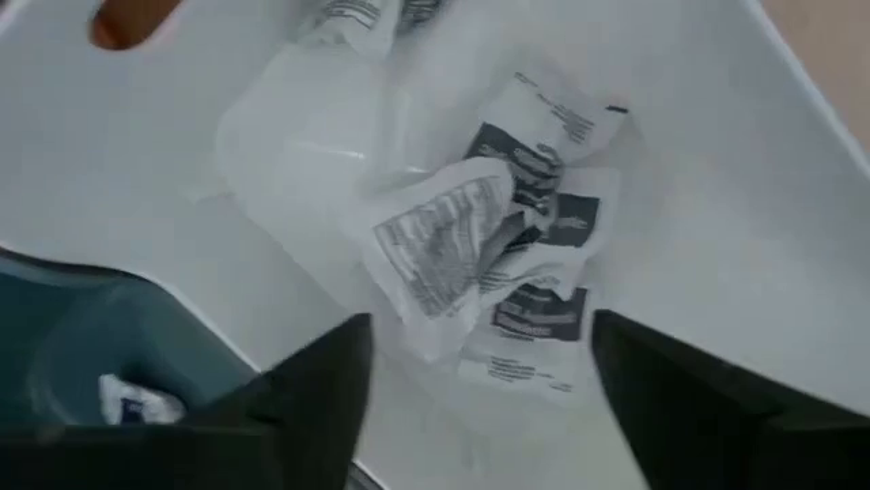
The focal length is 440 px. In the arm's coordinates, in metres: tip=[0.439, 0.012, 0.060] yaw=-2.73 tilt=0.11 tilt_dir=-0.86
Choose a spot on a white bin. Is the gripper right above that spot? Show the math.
White bin: pixel (761, 204)
Spot straight below the gripper: (472, 275)
Offset right in the picture: about 0.100 m
Offset up in the picture: about 0.023 m
Picture right, in the arm's axes = (cos(yaw), sin(yaw)) = (cos(-2.73), sin(-2.73)) = (-0.916, -0.400)
Picture up, in the arm's axes = (-sin(yaw), cos(yaw)) = (0.400, -0.916)
Move = offset right * picture right + offset up * picture up = 0.100 * (-0.916, -0.400) + 0.023 * (0.400, -0.916) = (-0.082, -0.061) m
New position = tip + move = (0.439, 0.012) + (-0.082, -0.061) = (0.357, -0.049) m
Length of the move = sqrt((-0.082)^2 + (-0.061)^2) = 0.102 m
Lined up (within 0.02 m)? 0.102 >= 0.02, so no
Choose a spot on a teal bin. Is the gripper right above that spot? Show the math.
Teal bin: pixel (94, 355)
Spot straight below the gripper: (472, 275)
Offset right in the picture: about -0.163 m
Offset up in the picture: about -0.043 m
Picture right, in the arm's axes = (cos(yaw), sin(yaw)) = (cos(-2.73), sin(-2.73)) = (-0.916, -0.400)
Picture up, in the arm's axes = (-sin(yaw), cos(yaw)) = (0.400, -0.916)
Move = offset right * picture right + offset up * picture up = -0.163 * (-0.916, -0.400) + (-0.043) * (0.400, -0.916) = (0.132, 0.105) m
New position = tip + move = (0.439, 0.012) + (0.132, 0.105) = (0.571, 0.117) m
Length of the move = sqrt(0.132^2 + 0.105^2) = 0.169 m
Lined up (within 0.02 m)? 0.169 >= 0.02, so no
